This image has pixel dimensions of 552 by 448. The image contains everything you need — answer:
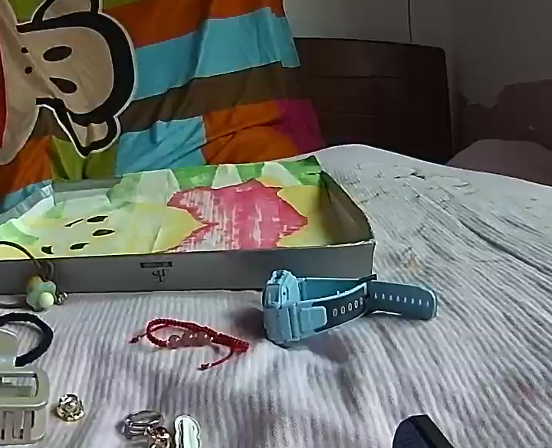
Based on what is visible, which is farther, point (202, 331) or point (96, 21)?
point (96, 21)

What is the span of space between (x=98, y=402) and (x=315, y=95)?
5.476 ft

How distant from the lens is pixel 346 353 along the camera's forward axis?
25.4cm

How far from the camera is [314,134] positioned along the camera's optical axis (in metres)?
1.68

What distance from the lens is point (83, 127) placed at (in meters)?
1.46

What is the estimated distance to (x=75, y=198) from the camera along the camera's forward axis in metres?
0.56

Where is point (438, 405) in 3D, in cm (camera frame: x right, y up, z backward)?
(8.2, -8.4, -20.8)

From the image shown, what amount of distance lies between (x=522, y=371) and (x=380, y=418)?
0.08m

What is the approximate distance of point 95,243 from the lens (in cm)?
43.5

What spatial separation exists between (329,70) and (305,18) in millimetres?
236

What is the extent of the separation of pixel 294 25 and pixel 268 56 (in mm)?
261

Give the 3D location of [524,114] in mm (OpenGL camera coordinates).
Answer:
(822, 375, -1369)

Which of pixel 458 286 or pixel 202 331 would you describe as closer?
pixel 202 331

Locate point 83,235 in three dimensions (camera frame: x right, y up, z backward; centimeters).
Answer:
(-19.9, -0.9, -46.3)

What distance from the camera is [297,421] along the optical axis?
0.20 metres

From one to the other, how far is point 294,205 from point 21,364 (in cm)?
34.4

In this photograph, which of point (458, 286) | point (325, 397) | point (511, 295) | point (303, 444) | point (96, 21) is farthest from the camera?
point (96, 21)

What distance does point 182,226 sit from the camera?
485 millimetres

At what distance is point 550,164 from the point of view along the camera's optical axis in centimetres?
110.3

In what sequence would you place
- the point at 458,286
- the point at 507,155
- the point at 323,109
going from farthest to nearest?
the point at 323,109 → the point at 507,155 → the point at 458,286

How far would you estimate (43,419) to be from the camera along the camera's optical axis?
8.03 inches

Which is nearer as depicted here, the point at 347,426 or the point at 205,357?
the point at 347,426
